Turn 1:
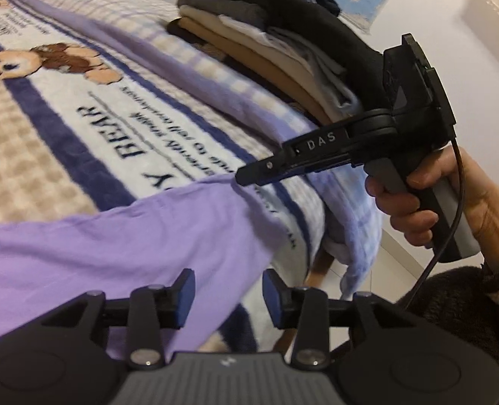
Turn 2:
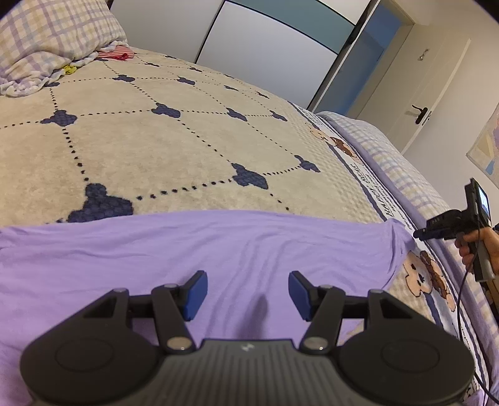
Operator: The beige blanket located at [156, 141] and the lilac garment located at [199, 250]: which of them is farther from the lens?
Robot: The beige blanket.
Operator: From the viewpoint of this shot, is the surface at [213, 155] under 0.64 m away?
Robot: Yes.
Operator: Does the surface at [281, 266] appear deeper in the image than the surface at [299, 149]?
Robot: No.
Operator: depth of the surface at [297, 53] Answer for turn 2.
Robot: 1.276 m.
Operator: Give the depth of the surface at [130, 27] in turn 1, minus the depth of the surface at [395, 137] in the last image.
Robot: -1.310 m.
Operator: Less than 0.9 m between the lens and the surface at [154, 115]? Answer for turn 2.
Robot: Yes.
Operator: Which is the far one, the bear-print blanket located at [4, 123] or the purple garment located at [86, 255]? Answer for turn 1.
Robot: The bear-print blanket.
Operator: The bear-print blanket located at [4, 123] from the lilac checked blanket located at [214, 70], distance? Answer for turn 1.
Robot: 0.314 m.
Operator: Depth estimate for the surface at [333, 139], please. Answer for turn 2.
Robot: 0.835 m.
